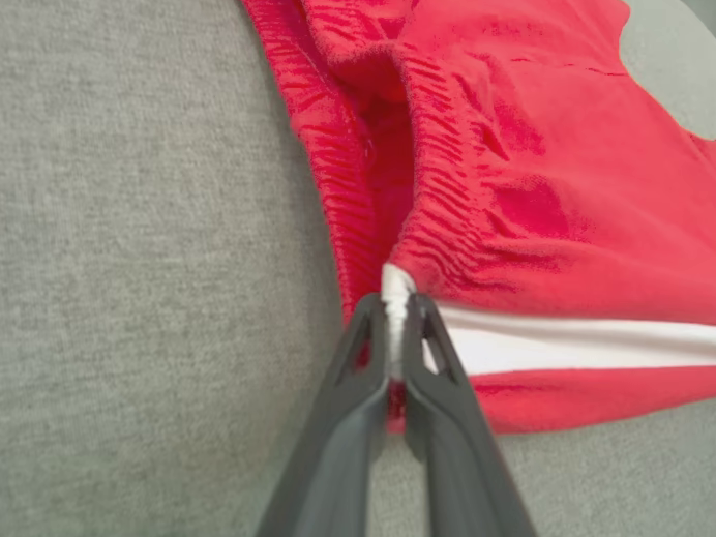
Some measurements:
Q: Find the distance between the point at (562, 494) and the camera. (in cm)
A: 15.2 cm or so.
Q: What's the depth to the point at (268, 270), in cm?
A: That's 13.2 cm.
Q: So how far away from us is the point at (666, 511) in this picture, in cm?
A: It's 17.2 cm away.
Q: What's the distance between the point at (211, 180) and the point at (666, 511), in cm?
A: Around 19.0 cm, point to point.
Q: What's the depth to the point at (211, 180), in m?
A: 0.135 m, roughly.
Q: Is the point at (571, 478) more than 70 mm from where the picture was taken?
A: yes
